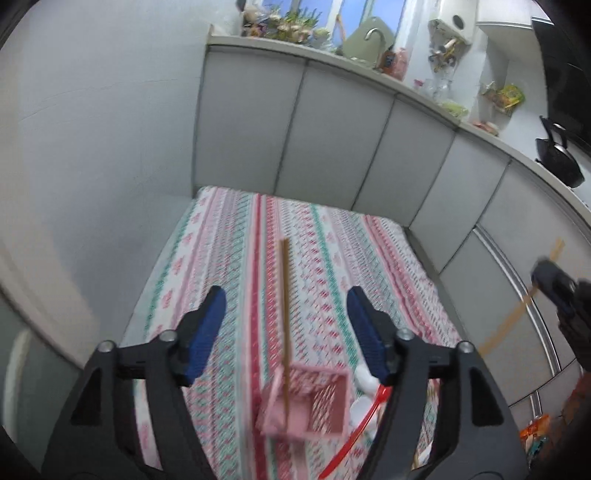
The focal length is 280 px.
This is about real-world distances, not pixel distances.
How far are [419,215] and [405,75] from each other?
3.118ft

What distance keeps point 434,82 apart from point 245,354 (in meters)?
1.749

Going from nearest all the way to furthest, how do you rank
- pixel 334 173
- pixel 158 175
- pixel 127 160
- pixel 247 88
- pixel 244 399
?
pixel 244 399 < pixel 127 160 < pixel 158 175 < pixel 247 88 < pixel 334 173

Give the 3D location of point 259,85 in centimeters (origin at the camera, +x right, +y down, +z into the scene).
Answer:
(-9.6, -56.8, 75.0)

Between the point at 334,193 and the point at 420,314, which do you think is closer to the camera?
the point at 420,314

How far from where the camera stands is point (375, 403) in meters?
0.243

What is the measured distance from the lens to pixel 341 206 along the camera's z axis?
1109 millimetres

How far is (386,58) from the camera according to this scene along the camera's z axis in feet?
3.402

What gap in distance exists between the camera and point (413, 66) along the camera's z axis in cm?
104.6

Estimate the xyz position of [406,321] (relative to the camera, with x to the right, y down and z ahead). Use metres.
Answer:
(0.239, 0.173, 0.381)

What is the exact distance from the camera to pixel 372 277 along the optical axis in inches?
18.22

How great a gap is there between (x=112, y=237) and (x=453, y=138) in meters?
1.404

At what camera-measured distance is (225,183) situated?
100.9 cm

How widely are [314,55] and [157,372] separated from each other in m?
0.947

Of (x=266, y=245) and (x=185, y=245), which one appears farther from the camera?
(x=266, y=245)

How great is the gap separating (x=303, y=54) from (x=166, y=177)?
66.5 centimetres

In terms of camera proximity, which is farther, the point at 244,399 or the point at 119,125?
the point at 119,125

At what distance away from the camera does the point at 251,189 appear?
3.391 ft

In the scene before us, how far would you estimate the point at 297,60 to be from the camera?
68.8 cm

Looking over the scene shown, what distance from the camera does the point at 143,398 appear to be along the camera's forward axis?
18.1 centimetres

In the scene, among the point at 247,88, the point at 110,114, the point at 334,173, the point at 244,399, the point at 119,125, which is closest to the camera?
the point at 244,399

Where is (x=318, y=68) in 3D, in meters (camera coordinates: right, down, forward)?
(0.130, -0.631, 0.709)

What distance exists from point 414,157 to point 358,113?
36.5 cm
